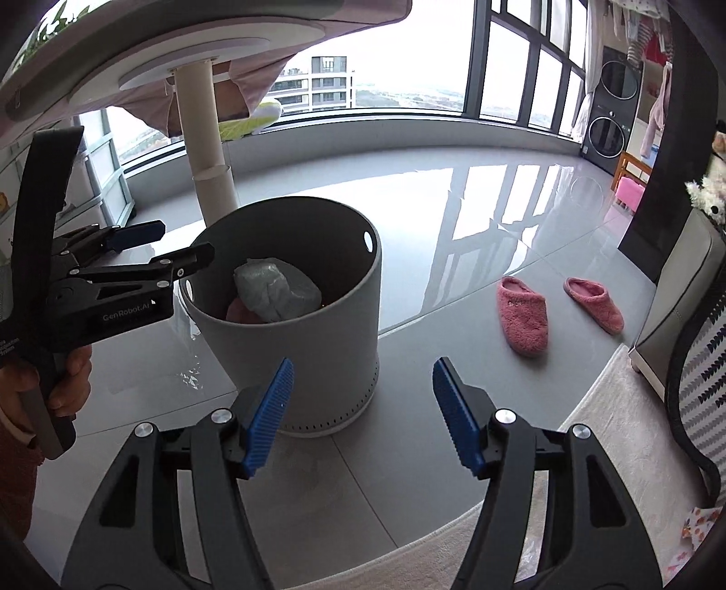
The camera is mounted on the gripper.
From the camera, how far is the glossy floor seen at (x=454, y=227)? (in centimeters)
85.1cm
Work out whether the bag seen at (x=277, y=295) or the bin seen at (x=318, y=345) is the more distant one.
the bag
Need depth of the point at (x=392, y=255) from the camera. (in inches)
28.9in
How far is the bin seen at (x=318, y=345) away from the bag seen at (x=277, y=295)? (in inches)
4.1in
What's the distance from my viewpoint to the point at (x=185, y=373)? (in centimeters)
46.1cm
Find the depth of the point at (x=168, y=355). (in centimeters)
48.5cm
